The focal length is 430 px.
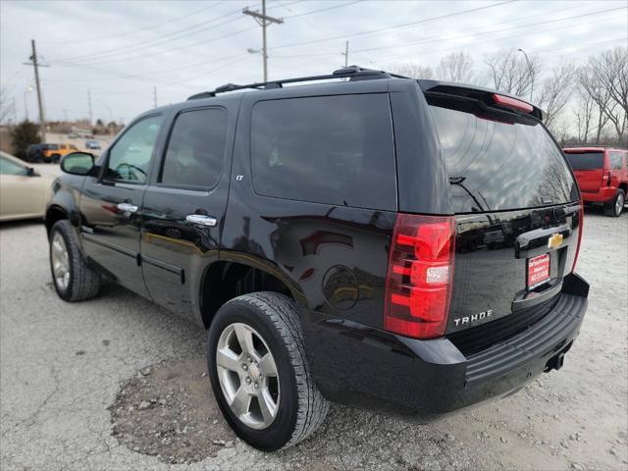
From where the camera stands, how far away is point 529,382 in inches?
79.3

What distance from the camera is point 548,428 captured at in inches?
97.7

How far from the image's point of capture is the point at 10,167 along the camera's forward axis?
8148 millimetres

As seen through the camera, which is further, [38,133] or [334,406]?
[38,133]

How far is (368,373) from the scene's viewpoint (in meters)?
1.77

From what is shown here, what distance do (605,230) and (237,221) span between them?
9.18m

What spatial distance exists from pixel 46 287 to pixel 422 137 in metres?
4.73

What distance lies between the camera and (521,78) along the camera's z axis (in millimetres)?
25547

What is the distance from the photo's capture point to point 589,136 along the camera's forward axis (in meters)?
34.6

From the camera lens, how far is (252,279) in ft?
8.54

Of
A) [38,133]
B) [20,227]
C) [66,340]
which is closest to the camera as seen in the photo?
[66,340]

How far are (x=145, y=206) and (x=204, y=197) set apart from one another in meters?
0.73

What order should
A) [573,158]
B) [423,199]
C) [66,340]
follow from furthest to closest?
[573,158]
[66,340]
[423,199]

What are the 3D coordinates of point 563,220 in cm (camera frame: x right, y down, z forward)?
(131, -8, 225)

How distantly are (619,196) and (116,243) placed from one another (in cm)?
1190

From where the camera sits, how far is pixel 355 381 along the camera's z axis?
181 cm

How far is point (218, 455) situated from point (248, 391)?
36 cm

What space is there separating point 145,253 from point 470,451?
2409 mm

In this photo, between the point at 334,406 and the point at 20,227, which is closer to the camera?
the point at 334,406

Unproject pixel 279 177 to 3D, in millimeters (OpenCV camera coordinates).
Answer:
(-176, -294, 2168)

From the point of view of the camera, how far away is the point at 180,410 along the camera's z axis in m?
2.56

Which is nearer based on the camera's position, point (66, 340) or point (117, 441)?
point (117, 441)

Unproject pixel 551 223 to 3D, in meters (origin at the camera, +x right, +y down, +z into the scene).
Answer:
(1.19, -0.06, 2.14)
